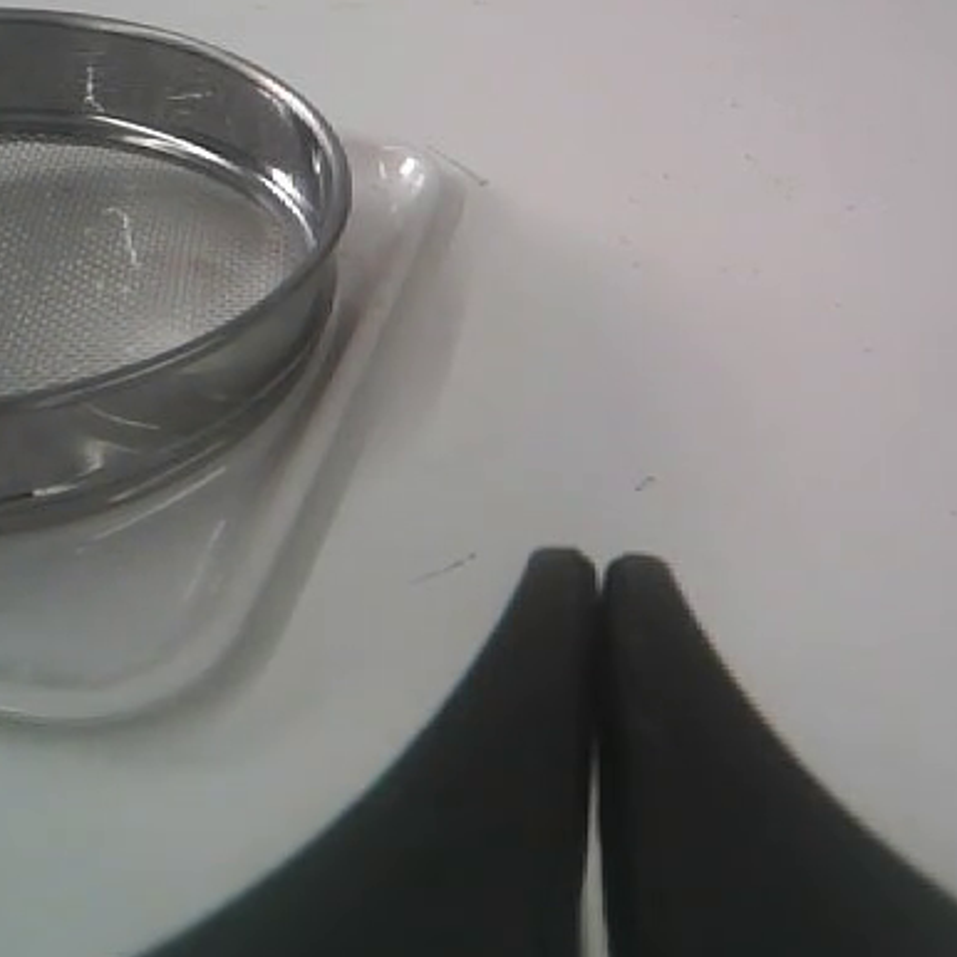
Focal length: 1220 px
Q: How far should you strafe to line up with the sieve at x=75, y=216 (cm)? Tell me briefly.
A: 17.0 centimetres to the left, approximately.
Q: I need the approach-axis distance from the fingertips to the sieve at x=75, y=216. (Unit: cm) Tell me briefly.
A: 29.5 centimetres from the fingertips.
